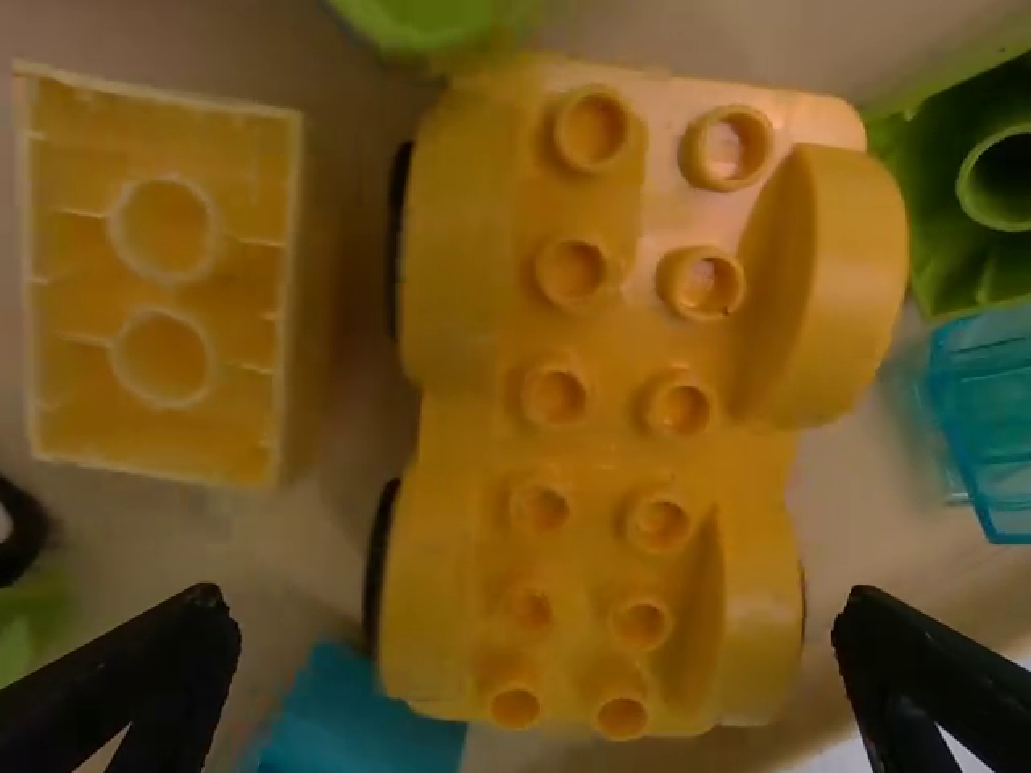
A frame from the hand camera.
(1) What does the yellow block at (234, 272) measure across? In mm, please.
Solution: 33 millimetres
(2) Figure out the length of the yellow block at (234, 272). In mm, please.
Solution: 47 millimetres
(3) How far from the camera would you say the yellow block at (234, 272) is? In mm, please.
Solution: 78 millimetres
